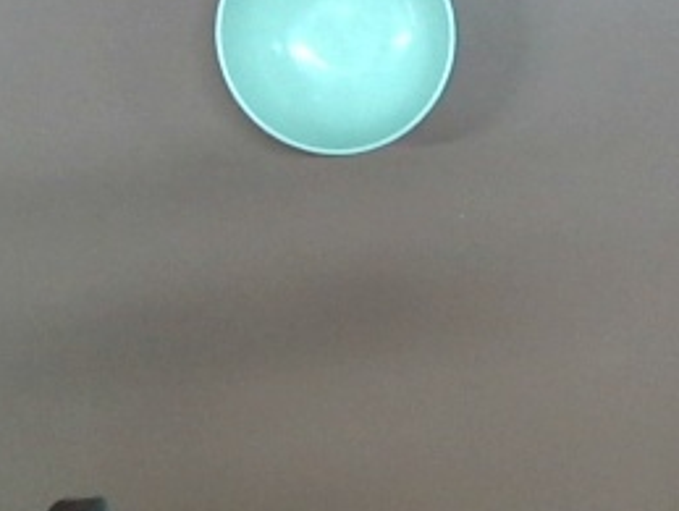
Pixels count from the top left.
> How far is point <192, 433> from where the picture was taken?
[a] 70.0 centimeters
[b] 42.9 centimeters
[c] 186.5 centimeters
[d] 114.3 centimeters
a
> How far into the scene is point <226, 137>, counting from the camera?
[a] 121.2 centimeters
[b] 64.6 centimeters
b
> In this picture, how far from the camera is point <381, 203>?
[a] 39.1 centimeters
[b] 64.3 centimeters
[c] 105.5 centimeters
b
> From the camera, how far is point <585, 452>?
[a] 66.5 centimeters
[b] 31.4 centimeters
a
